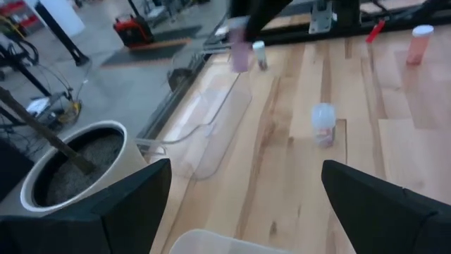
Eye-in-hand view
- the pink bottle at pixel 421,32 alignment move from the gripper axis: right by 12.3 inches; up by 3.1 inches
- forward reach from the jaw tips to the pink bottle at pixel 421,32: 12.3 inches
